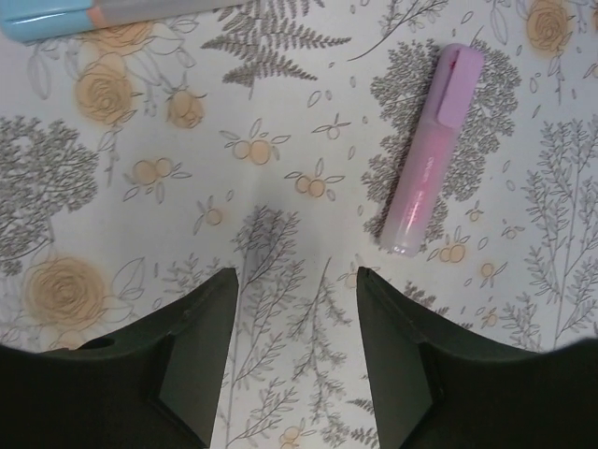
(1) Should the pink highlighter at (462,63) go left or right if it is to be horizontally centred in this photo?
Solution: left
(2) Which horizontal side of the blue-capped highlighter at (28,21) does the robot's hand occupy in the photo?
Solution: right
(3) Will the fingertips go beyond the blue-capped highlighter at (28,21) if the gripper is pushed forward 14 cm? Reply YES or NO.
Solution: YES
